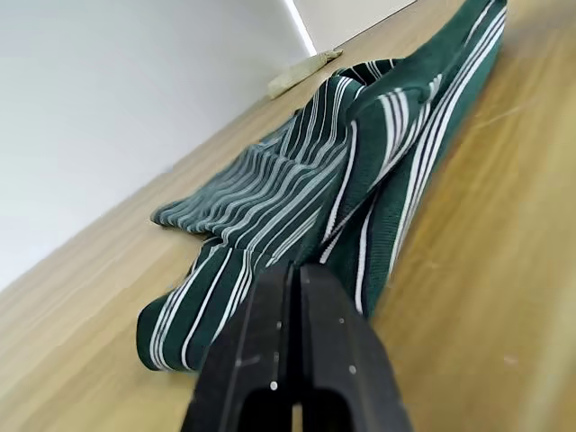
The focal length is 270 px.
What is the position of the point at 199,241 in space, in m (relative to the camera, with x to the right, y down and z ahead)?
(-0.092, 0.008, 0.272)

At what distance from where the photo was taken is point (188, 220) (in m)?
0.31

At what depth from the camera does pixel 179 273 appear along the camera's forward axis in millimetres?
241

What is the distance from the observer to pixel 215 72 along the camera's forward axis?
77.6cm

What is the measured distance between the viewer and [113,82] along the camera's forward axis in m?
0.62

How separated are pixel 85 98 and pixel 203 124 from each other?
27.2cm

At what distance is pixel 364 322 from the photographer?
6.4 cm

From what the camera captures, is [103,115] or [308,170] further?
[103,115]

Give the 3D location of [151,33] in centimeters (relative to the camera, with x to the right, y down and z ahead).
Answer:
(-33.7, -48.3, 65.5)

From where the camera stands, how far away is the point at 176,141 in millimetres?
731

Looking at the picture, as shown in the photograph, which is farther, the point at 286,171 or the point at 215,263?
the point at 286,171

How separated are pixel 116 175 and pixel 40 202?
0.15 meters

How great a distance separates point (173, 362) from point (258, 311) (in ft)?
0.34

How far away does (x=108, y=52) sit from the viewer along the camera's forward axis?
1.967 feet

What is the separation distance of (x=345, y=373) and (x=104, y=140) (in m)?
0.75

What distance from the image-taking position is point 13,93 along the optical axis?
0.50 m

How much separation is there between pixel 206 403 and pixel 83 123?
740mm

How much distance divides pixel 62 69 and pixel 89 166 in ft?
0.64

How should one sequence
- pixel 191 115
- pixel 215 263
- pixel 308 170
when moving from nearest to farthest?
1. pixel 215 263
2. pixel 308 170
3. pixel 191 115

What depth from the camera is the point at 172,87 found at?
0.71 metres

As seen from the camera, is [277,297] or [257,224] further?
[257,224]

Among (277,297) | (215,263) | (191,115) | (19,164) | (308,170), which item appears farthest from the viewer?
(191,115)

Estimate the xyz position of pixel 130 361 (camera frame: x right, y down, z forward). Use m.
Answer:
(-0.108, 0.085, 0.183)
